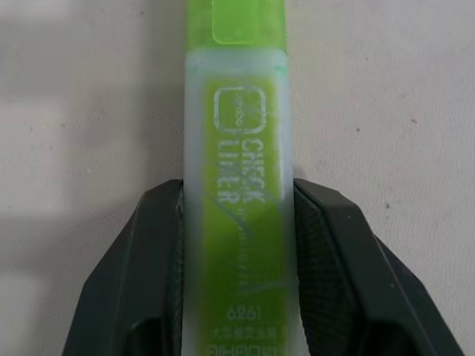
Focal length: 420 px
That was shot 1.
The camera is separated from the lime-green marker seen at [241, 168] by 8.8 centimetres.
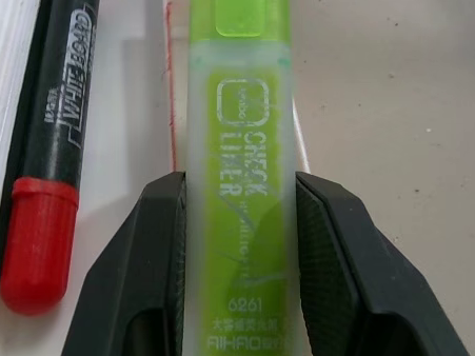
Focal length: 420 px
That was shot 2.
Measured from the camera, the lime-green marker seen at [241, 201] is 8.5 centimetres away.
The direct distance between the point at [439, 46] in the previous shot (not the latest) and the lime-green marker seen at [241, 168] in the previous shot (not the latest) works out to 7.6 centimetres.
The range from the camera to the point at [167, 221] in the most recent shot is 7.3 centimetres.
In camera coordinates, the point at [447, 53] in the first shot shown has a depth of 12.1 centimetres.
